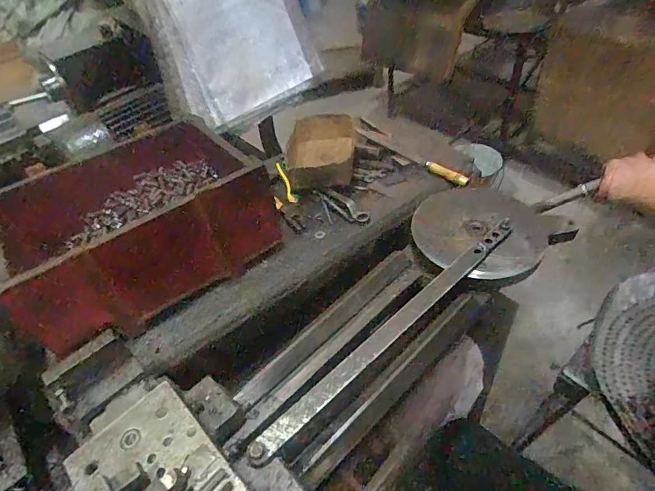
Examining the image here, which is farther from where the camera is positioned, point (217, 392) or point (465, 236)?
point (465, 236)

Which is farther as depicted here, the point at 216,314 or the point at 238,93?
the point at 238,93

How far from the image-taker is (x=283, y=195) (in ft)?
2.519

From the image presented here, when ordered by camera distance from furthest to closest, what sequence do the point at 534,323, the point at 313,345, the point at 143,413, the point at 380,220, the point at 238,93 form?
1. the point at 534,323
2. the point at 238,93
3. the point at 380,220
4. the point at 313,345
5. the point at 143,413

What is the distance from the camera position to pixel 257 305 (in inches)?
25.07

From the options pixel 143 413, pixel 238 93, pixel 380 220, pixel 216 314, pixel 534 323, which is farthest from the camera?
pixel 534 323

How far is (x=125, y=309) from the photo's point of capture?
0.601m

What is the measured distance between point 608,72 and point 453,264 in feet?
1.590

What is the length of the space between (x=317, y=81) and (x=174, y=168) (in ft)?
1.227

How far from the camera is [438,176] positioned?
76.7cm

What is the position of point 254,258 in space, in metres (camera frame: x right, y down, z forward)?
(-0.116, 0.021, 0.664)

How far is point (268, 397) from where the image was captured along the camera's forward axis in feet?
1.656

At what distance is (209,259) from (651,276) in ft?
2.397

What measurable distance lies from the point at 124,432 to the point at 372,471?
317mm

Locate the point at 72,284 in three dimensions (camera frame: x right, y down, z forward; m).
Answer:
(-0.359, 0.055, 0.584)

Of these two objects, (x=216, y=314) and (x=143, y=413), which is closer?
(x=143, y=413)

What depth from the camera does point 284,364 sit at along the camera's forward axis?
529 mm

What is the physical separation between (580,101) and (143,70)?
31.43 inches

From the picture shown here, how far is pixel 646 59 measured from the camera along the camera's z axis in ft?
2.304

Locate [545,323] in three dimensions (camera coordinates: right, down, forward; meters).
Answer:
(0.753, 0.270, 1.428)

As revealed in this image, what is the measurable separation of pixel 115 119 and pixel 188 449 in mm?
640

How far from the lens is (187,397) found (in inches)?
19.13

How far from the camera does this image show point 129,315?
596 millimetres
